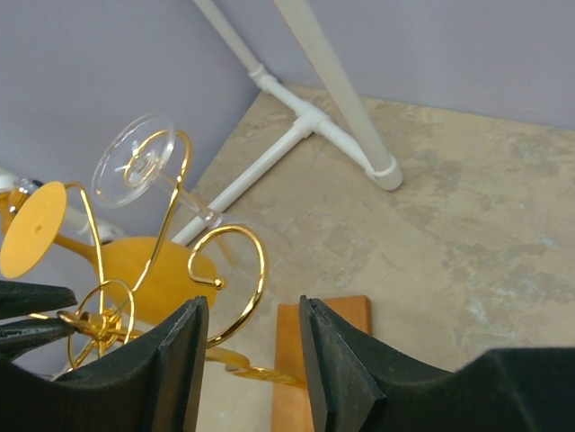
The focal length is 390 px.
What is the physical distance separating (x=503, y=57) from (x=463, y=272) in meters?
0.24

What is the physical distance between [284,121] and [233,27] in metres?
0.19

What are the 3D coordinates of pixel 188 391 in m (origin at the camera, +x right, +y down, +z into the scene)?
(-0.028, 0.049, 0.105)

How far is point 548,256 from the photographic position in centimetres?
42.0

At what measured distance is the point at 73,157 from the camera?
60.9 centimetres

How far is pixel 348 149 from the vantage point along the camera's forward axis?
23.10 inches

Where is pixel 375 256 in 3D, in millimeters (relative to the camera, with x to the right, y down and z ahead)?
(111, 52, 511)

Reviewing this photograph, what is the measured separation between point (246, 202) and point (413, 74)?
31.9 cm

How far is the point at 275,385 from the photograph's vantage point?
470 mm

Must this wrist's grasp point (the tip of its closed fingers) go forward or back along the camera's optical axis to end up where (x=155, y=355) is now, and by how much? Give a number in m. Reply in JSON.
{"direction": "back", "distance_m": 0.068}

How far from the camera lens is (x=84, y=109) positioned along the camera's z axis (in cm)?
59.7

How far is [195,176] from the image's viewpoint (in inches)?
30.28

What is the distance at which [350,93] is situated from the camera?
40.1 centimetres

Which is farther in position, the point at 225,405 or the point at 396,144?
the point at 396,144

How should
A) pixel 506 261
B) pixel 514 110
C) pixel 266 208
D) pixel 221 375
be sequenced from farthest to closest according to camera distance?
pixel 266 208 > pixel 221 375 > pixel 514 110 > pixel 506 261

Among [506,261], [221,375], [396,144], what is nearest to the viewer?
[506,261]

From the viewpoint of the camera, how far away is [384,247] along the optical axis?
510 millimetres

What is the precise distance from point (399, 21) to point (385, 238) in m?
0.27

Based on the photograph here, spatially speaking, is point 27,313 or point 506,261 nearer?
point 27,313

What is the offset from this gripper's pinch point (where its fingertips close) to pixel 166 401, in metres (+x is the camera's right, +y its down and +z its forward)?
(-0.014, 0.012, -0.065)

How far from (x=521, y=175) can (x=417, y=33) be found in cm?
20.8

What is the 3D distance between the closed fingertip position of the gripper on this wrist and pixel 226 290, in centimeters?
46.7

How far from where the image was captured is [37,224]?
270mm

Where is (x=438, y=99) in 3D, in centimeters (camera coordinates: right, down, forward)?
(20.9, -16.1, 55.6)

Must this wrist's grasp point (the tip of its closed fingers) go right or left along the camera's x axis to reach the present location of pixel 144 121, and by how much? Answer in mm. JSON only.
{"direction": "left", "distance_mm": 80}

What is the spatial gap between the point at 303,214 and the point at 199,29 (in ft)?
1.26

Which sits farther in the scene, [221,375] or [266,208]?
[266,208]
